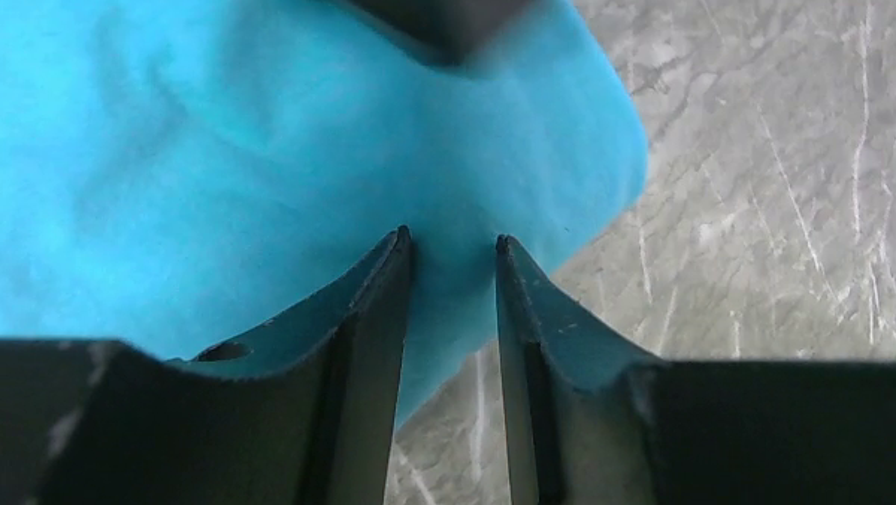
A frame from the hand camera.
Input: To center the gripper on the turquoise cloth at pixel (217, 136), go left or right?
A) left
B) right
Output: A)
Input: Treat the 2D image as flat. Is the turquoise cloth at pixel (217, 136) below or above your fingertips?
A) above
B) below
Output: A)
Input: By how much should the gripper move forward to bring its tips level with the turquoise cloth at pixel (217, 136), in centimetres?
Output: 1.6 cm
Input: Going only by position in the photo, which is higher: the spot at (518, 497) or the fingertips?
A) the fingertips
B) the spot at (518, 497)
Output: A)
